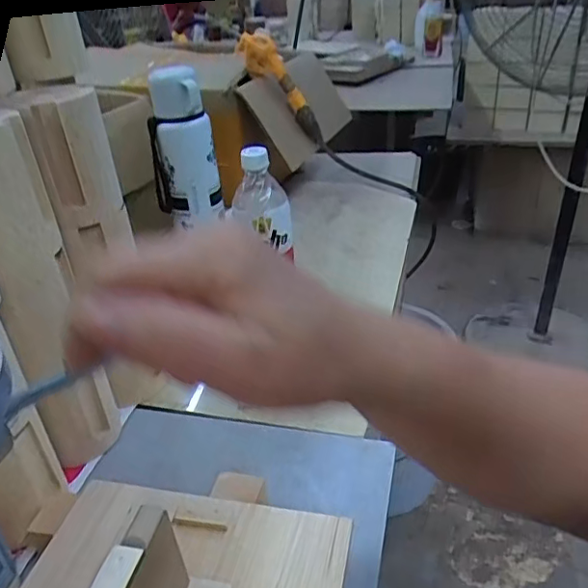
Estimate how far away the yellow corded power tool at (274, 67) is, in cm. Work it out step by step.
Opposite edges: (258, 32), (323, 149)
Real size across the view ≈ 20.2 cm
Size in pixels = √((323 - 258)² + (149 - 32)²) = 134 px
Focal length ≈ 550 px
Distance from the camera = focal length · real size / size in pixels = 550 · 20.2 / 134 = 82.9 cm
